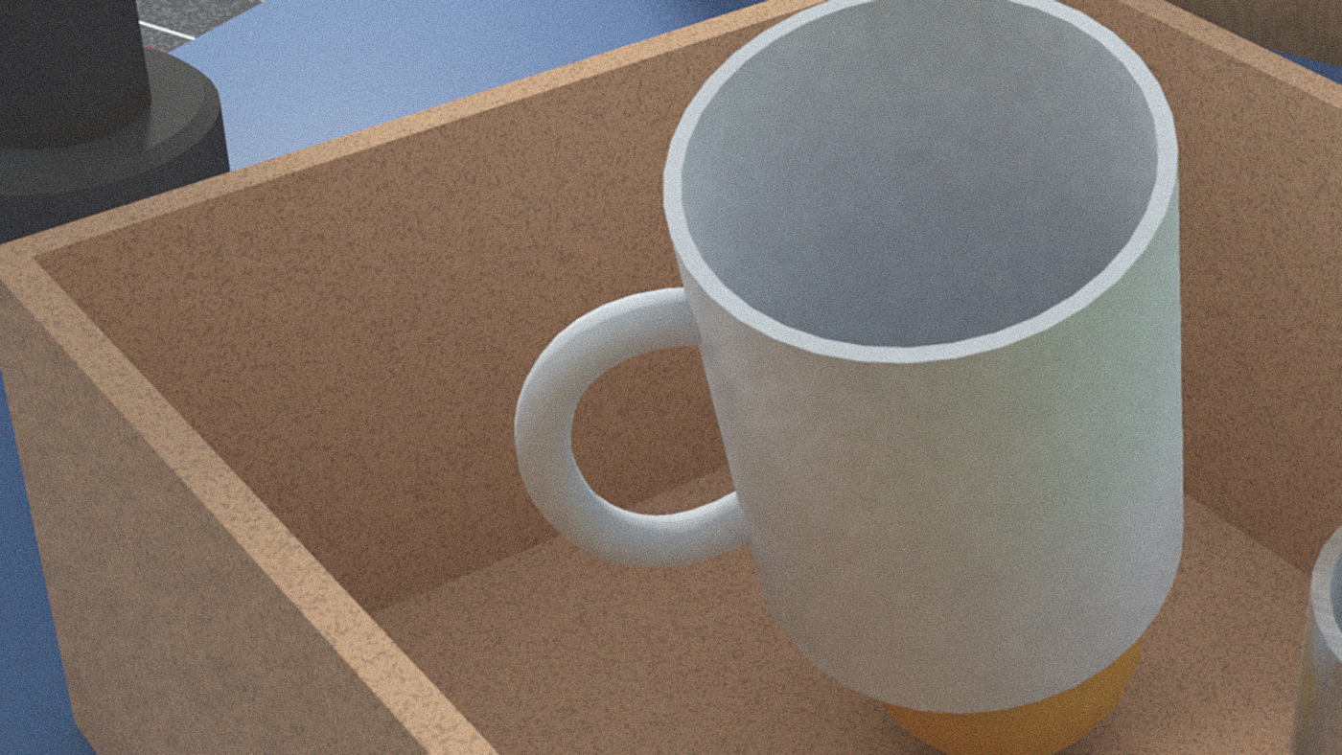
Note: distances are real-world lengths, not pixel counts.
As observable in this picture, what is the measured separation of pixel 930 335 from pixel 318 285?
128mm

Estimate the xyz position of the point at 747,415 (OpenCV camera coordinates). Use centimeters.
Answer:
(1.3, 0.6, 42.8)

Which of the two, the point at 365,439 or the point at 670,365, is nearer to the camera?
the point at 365,439

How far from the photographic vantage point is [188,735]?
476 mm

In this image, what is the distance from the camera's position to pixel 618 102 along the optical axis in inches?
21.81

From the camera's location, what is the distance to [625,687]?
55.5cm

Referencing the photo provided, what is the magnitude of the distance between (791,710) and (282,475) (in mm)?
122

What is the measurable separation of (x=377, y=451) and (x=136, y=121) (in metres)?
0.206

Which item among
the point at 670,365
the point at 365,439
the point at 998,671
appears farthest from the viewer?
the point at 670,365

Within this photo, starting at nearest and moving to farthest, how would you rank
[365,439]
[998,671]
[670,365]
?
[998,671] → [365,439] → [670,365]

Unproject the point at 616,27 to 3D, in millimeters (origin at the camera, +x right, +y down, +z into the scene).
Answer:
(-18, -118, 847)

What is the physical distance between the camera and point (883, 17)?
446 millimetres

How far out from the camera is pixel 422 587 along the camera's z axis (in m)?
0.585

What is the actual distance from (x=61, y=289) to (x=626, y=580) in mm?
165

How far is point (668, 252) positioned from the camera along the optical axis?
0.582 meters

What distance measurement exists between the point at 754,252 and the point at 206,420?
0.432ft

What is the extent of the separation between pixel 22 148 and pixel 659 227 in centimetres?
22.5

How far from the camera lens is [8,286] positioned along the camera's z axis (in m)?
0.479

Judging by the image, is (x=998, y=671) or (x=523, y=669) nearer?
(x=998, y=671)

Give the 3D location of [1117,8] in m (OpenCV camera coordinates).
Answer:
(0.101, -0.084, 0.571)

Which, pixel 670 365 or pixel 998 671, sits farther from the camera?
pixel 670 365

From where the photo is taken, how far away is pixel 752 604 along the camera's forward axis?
22.78 inches

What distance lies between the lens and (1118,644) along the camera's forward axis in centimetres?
47.4
